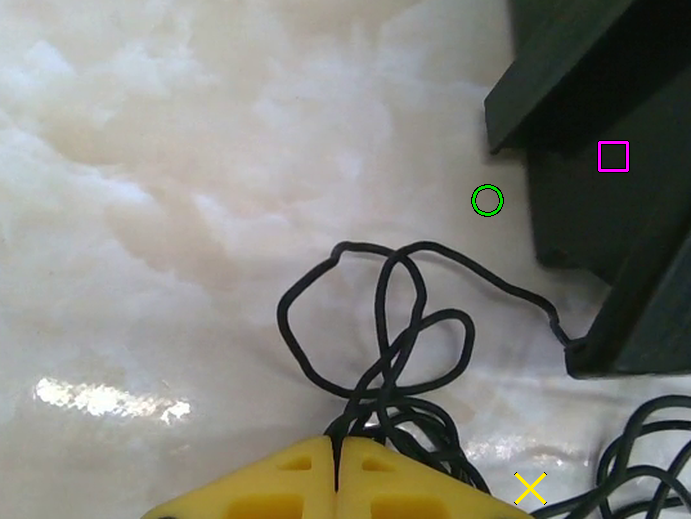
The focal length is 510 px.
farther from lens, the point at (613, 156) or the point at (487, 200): the point at (487, 200)
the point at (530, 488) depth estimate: 10.1 cm
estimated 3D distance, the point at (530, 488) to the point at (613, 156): 6.6 cm
